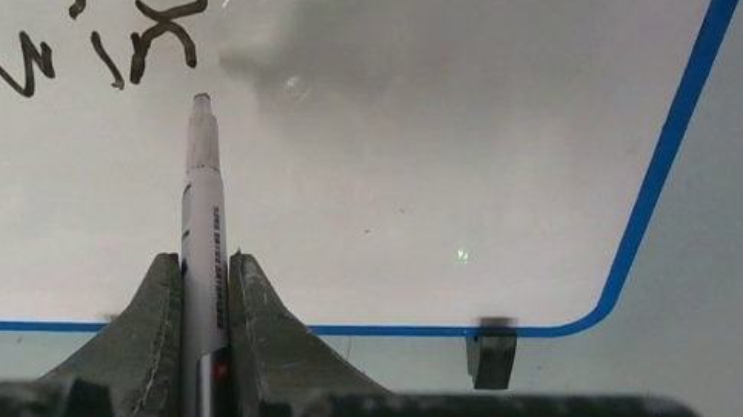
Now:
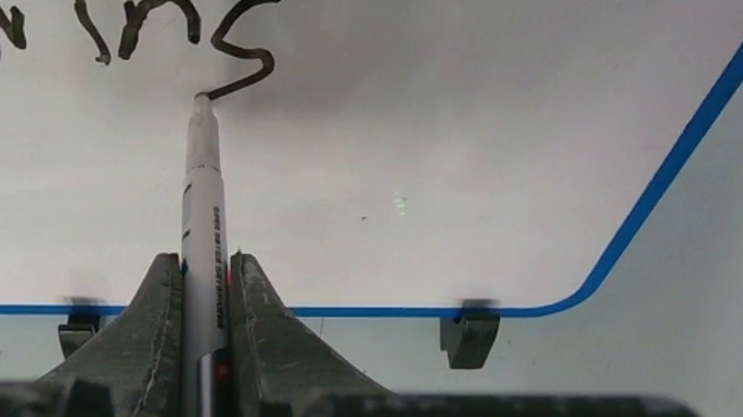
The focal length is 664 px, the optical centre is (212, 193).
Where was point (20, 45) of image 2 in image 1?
[50, 75]
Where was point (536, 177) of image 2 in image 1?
[523, 185]
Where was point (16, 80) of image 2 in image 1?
[49, 106]
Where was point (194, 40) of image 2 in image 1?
[192, 65]
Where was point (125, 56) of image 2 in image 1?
[135, 81]
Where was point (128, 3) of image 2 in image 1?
[134, 35]
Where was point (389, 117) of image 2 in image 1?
[373, 129]
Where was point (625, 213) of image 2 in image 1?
[623, 222]
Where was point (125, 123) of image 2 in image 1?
[142, 143]
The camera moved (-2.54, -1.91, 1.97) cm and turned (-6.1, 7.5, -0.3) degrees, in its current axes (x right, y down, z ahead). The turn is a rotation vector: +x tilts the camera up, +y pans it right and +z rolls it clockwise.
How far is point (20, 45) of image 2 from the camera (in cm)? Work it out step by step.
Match in image 1: (50, 75)
Lens distortion: small
Without the rotation = (50, 75) rotated by (6.1, -7.5, 0.3) degrees = (-51, -8)
Shift in x = -51 - 20 = -71 px
Pixels from centre = -51 - 212 = -263 px
Depth = (focal length * move right - pixels from centre * move ahead) / shift = (664 * (-2.54) - (-263) * 1.97) / (-71) = (-1686.56 - (-518.11)) / (-71) = -1168.45 / (-71) = 16.5 cm
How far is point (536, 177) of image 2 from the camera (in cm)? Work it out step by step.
Match in image 1: (523, 185)
Lens distortion: small
Without the rotation = (523, 185) rotated by (6.1, -7.5, 0.3) degrees = (424, 117)
Shift in x = 424 - 536 = -112 px
Pixels from centre = 424 - 212 = 212 px
Depth = (focal length * move right - pixels from centre * move ahead) / shift = (664 * (-2.54) - 212 * 1.97) / (-112) = (-1686.56 - 417.64) / (-112) = -2104.2 / (-112) = 18.8 cm
